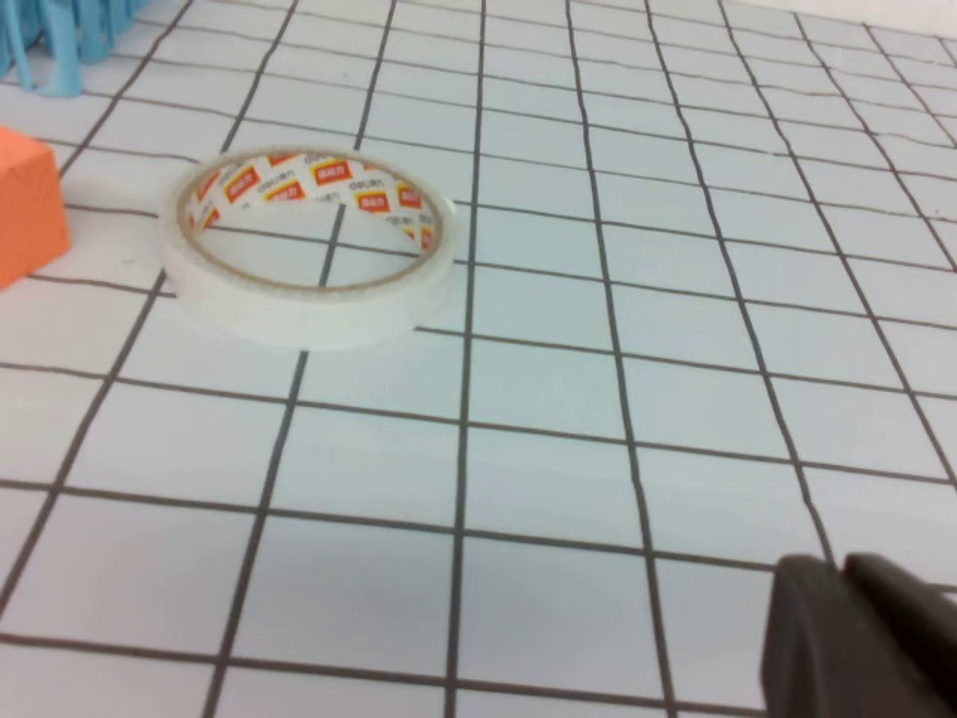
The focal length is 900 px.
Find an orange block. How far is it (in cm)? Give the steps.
Position in the image: (27, 202)
Edges: (35, 139), (35, 271)
Span in the image = 271 - 139 = 132 px
Actual span: about 4.4 cm
Distance from the camera = focal length * actual span / span in the image = 900 * 4.4 / 132 = 30.0 cm
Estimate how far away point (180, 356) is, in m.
0.29
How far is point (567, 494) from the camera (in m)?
0.28
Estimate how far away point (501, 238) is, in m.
0.38
